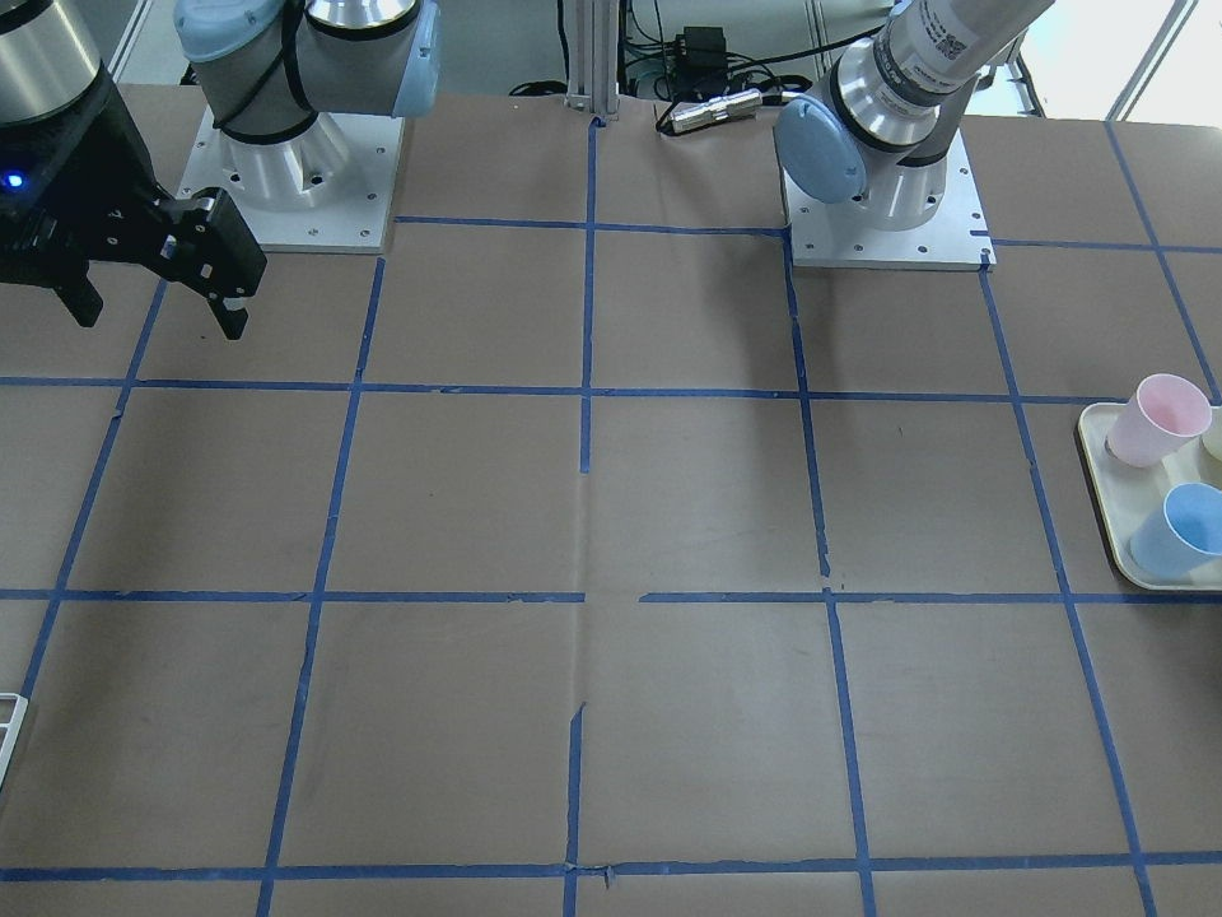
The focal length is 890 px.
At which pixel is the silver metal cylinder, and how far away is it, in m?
(691, 117), 1.169 m
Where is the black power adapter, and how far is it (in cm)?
(704, 43), 228.4 cm
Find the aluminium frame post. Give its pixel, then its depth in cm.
(593, 87), 116.0 cm
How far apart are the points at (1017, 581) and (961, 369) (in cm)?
25.9
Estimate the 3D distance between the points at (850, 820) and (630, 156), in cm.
83.4
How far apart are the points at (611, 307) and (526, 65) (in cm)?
153.0
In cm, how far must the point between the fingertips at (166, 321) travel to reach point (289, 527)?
35.1
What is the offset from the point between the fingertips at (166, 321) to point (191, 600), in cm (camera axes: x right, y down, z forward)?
-12.7, 21.8, 27.4
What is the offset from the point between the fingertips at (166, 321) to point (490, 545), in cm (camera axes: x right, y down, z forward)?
14.8, 17.0, 31.1
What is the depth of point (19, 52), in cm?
37.8
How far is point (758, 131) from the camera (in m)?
1.184
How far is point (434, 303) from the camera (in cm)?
102.3
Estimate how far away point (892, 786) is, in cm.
77.8
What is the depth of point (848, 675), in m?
0.826
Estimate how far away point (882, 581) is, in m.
0.874
